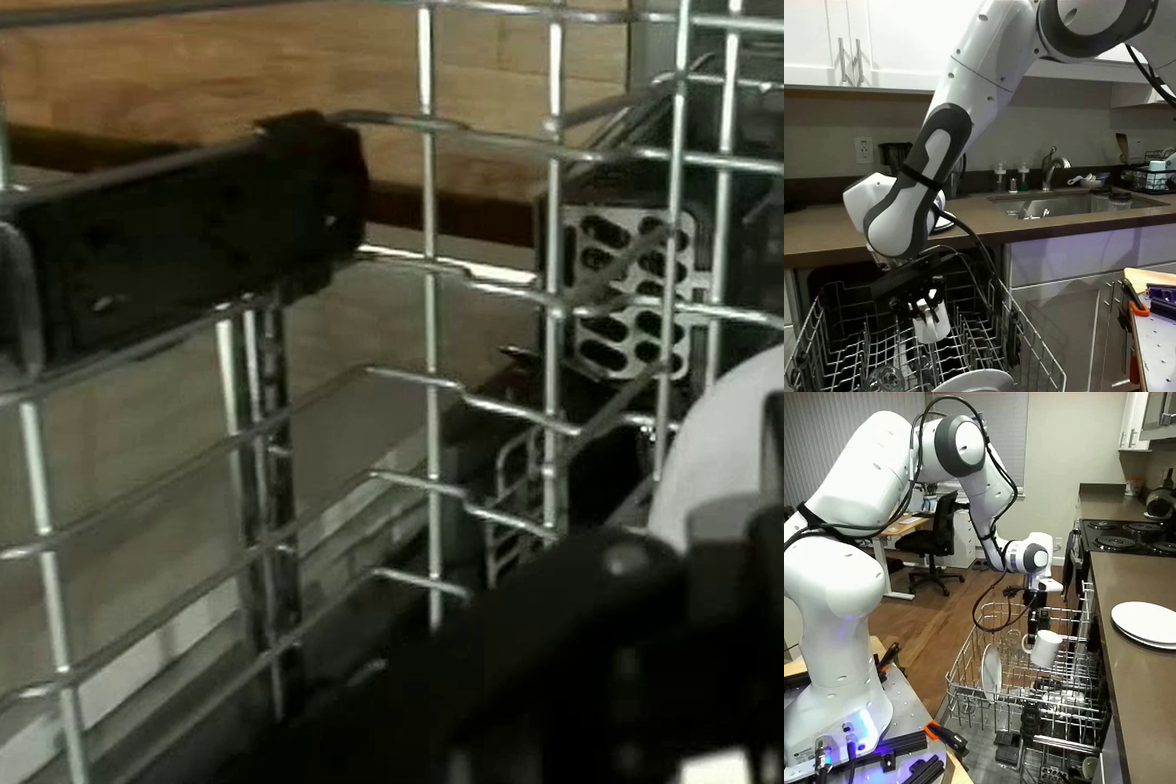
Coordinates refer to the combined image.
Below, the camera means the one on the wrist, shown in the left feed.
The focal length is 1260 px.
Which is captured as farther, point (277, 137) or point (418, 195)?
point (418, 195)

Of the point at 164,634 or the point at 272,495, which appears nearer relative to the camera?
the point at 272,495

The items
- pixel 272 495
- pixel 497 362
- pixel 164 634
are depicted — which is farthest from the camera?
pixel 497 362

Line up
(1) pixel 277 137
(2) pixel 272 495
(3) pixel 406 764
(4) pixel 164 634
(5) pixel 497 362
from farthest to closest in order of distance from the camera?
(5) pixel 497 362 > (4) pixel 164 634 > (2) pixel 272 495 > (1) pixel 277 137 > (3) pixel 406 764

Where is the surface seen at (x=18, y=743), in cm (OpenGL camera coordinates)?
(-12.1, -11.7, -45.9)

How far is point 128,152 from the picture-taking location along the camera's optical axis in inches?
50.52

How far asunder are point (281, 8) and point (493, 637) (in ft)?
3.567

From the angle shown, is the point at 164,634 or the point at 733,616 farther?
the point at 164,634

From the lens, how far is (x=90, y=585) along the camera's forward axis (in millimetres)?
552

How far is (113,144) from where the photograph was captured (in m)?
1.289

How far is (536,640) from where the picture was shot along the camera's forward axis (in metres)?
0.113

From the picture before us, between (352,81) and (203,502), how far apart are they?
60.5 centimetres

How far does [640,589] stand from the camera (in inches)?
4.84

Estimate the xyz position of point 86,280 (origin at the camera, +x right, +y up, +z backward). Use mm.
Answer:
(-74, 28, -337)

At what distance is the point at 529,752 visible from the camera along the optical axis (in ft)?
0.318

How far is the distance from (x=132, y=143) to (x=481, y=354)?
2.053 ft

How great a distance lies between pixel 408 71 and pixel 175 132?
10.34 inches

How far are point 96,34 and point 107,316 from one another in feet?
3.211

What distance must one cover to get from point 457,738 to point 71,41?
125.4 centimetres

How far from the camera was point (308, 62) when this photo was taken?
1.141 metres

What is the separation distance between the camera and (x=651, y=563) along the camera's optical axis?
0.416ft

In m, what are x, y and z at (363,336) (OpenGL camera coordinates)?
(-0.016, 0.035, -0.815)

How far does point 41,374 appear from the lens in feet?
1.068
